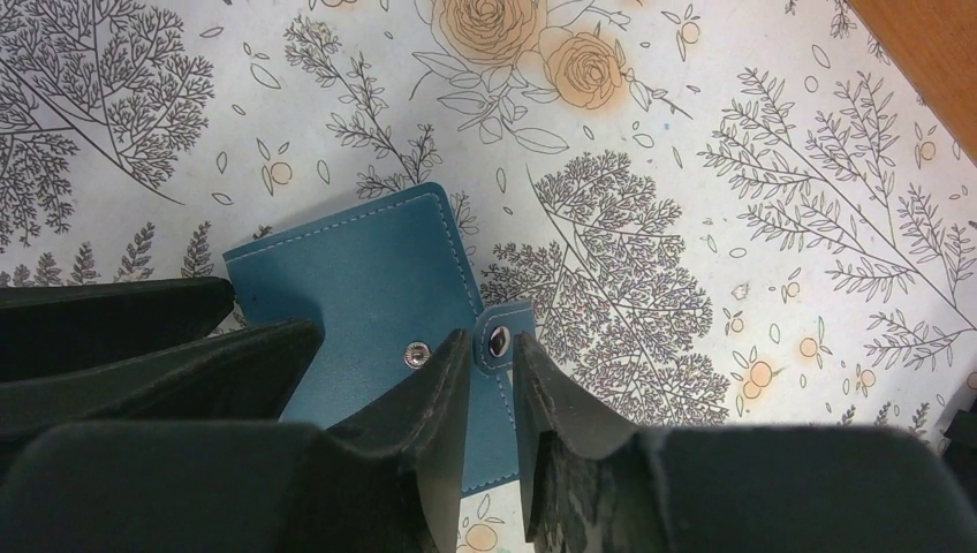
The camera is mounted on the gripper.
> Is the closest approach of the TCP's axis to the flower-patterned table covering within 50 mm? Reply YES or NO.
NO
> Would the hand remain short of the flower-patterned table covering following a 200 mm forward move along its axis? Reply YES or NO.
NO
